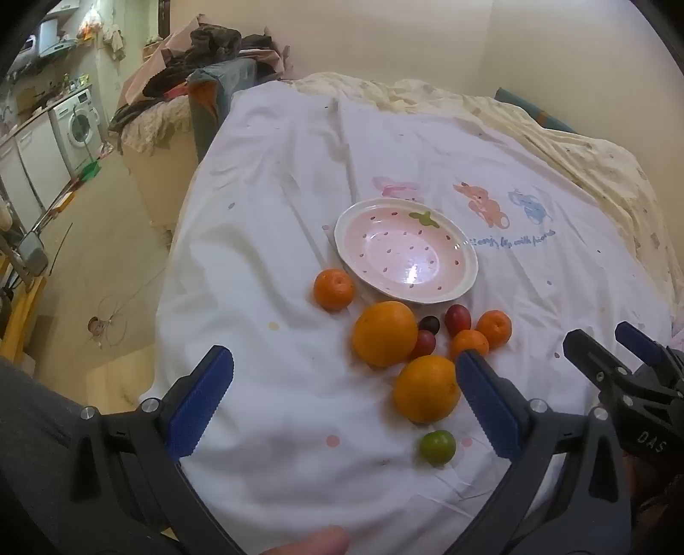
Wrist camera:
**Question:** Estimate the camera's range to pixel (369, 463).
**Answer:** 16.8 cm

**Question:** I need to know which of pixel (149, 227) and pixel (317, 306) is farther from the camera.
**Answer:** Pixel (149, 227)

**Question:** Is the separation between pixel (480, 178) and the camera under 90 cm?
**Answer:** Yep

**Question:** Along the viewing direction, how far away is pixel (212, 280)?
**Answer:** 25.6 cm

**Question:** Compute the depth of pixel (406, 294) in camera coordinates.
**Answer:** 29.5 cm

**Question:** Measure pixel (369, 463) to pixel (149, 227), straight line.
**Answer:** 131.7 cm

